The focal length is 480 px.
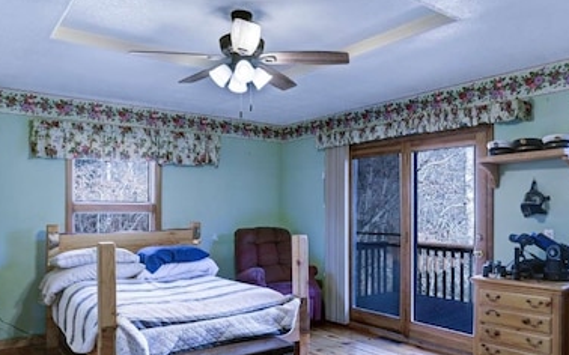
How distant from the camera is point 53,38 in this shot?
3267 millimetres

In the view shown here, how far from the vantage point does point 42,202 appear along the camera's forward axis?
4787 mm

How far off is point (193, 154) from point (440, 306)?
3.19m

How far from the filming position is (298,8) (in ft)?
9.17

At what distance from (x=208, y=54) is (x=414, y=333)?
3.19 m

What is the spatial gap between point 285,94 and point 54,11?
7.14ft

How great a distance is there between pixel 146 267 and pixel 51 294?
801 millimetres

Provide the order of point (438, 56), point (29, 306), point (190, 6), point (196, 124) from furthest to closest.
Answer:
point (196, 124)
point (29, 306)
point (438, 56)
point (190, 6)

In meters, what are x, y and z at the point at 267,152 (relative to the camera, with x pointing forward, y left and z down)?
(6.29, 0.21, -0.30)

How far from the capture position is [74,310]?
3536 mm

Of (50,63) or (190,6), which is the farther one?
(50,63)

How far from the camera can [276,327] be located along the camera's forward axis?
3.50 m

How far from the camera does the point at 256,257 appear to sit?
222 inches

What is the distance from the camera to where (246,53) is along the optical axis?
9.37ft

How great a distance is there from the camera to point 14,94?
4.68m

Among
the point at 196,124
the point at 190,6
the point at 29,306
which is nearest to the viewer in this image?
the point at 190,6

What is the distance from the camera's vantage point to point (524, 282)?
10.7 ft

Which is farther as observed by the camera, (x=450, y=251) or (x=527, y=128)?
(x=450, y=251)

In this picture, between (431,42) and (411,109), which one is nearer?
(431,42)

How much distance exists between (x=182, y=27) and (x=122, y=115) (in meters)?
2.38

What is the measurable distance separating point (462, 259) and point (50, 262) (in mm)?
3978

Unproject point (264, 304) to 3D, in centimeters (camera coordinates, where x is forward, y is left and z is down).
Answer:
(358, 15, 96)

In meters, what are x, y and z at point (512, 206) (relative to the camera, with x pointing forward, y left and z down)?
(3.82, -1.86, 0.24)
